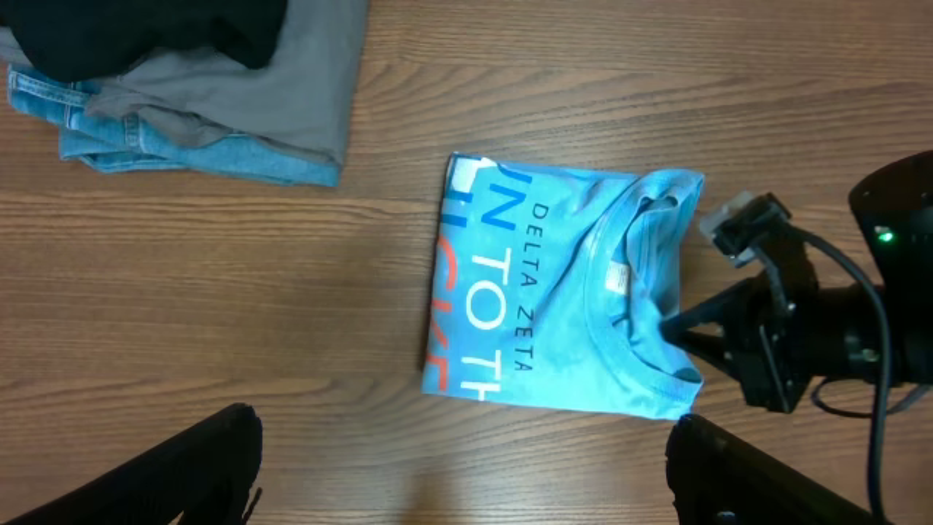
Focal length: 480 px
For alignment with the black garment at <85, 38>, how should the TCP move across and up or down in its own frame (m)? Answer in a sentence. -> Jog 0.246 m left and 0.070 m up.
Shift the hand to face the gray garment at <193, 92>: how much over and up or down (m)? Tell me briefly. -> Just 0.200 m left and 0.034 m up.
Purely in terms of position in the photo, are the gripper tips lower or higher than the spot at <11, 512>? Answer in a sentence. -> The gripper tips are higher in the photo.
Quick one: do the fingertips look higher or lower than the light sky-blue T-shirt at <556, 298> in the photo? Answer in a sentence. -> The fingertips are lower in the photo.
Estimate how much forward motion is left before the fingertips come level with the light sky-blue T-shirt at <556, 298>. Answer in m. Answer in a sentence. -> That'd be 0.268 m.
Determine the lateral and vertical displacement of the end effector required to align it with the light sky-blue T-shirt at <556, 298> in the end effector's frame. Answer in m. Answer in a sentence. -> Move the gripper 0.072 m right and 0.125 m down.
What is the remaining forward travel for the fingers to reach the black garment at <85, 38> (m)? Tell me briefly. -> Around 0.263 m to go.
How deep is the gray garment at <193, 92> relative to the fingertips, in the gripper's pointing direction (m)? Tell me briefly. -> Close to 0.290 m.
